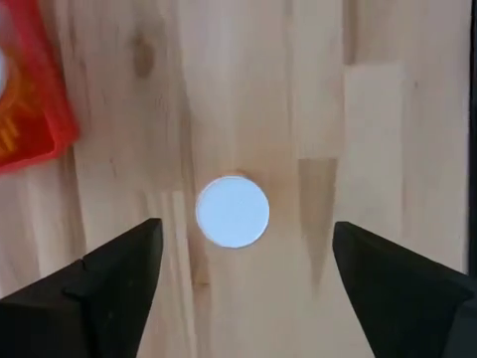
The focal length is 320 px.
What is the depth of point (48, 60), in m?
0.23
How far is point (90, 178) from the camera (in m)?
0.27
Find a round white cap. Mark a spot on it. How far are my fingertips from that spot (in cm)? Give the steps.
Where the fingertips would meet: at (253, 238), depth ≈ 11.0 cm
Round white cap: at (232, 207), depth ≈ 19.7 cm
Ahead = object depth - fingertip depth = 19.7 - 11.0 = 8.7 cm
Right of the fingertips ≈ -0.5 cm
Down from the fingertips ≈ -0.4 cm
Distance = sqrt(ahead^2 + right^2 + down^2) = sqrt(8.7^2 + (-0.5)^2 + (-0.4)^2) = 8.7 cm
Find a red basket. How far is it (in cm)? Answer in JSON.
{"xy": [46, 138], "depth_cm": 21.5}
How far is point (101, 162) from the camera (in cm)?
26.5
